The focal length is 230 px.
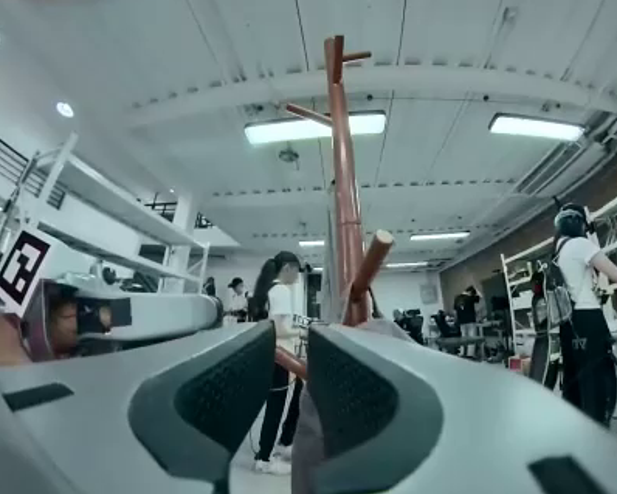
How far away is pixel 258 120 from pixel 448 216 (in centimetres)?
389.4

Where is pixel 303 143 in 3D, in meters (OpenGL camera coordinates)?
(-0.053, 1.123, -2.359)

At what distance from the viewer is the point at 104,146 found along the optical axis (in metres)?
2.296

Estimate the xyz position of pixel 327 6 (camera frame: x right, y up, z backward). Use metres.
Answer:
(0.152, 1.535, -1.022)

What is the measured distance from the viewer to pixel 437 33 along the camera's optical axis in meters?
1.135

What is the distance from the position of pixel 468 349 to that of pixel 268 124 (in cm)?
517.9

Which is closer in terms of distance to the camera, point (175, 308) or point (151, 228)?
point (175, 308)

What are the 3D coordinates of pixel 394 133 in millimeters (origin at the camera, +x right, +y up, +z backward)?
(936, 1171, -2209)

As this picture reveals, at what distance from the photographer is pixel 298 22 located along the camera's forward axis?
1.130 meters

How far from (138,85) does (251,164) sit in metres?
1.553

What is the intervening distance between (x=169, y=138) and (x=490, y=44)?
3255mm

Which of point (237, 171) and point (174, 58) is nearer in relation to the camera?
point (174, 58)

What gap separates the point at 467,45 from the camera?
1.184m

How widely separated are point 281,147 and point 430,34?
1812mm

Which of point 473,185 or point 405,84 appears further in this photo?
point 473,185

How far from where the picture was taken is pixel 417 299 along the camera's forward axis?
18.007ft

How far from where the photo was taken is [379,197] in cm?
347.5

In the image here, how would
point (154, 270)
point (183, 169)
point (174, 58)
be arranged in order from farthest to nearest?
point (183, 169) > point (154, 270) > point (174, 58)

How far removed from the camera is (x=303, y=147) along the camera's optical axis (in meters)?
2.434

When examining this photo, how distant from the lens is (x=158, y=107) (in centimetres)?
168.2

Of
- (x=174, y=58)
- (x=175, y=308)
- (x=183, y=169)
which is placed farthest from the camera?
(x=183, y=169)

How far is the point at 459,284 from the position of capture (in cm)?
539.4

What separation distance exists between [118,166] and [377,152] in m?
3.726
